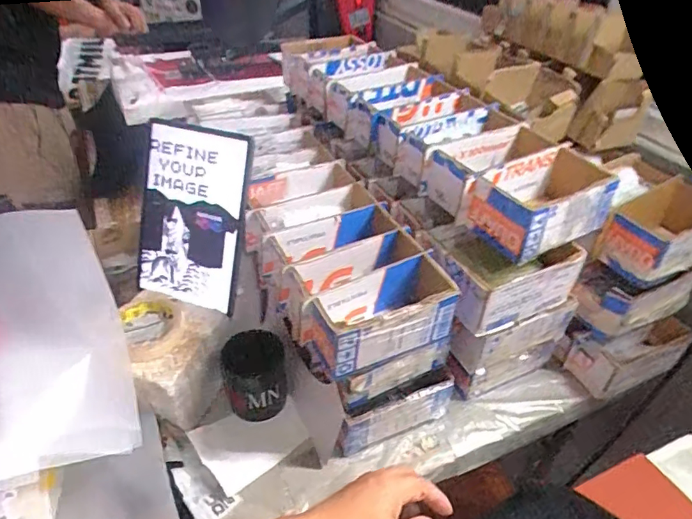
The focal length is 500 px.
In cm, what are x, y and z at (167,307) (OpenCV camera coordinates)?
(-24.4, 6.5, 68.4)

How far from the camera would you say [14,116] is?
1.138 metres

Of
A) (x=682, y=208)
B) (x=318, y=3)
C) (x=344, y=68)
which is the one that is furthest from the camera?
(x=318, y=3)

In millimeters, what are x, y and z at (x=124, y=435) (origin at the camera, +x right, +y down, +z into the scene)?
(-234, 186, 531)

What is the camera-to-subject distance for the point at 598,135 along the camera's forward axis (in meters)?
0.773

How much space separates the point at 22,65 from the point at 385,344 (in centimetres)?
141.5

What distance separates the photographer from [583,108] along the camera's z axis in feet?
2.605

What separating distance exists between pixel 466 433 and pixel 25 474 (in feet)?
1.657

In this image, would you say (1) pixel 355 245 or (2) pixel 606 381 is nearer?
(1) pixel 355 245

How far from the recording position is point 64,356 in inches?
21.64

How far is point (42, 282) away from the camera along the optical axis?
22.76 inches

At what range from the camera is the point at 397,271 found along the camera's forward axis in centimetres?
58.7

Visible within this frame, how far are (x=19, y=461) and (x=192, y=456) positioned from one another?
207 millimetres

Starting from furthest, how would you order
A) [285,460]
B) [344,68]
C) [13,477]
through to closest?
[344,68]
[285,460]
[13,477]

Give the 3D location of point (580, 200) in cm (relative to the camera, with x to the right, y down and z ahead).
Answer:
(27.0, -6.8, 57.7)

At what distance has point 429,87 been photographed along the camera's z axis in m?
0.846

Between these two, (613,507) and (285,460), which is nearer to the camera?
(613,507)

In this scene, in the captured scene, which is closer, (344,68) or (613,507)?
(613,507)

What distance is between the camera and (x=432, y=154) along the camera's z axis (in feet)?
2.093

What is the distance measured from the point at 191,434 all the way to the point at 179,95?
95.1cm

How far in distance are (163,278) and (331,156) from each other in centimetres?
32.3

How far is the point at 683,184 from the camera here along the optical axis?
747 mm

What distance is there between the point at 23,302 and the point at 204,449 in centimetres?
27.3
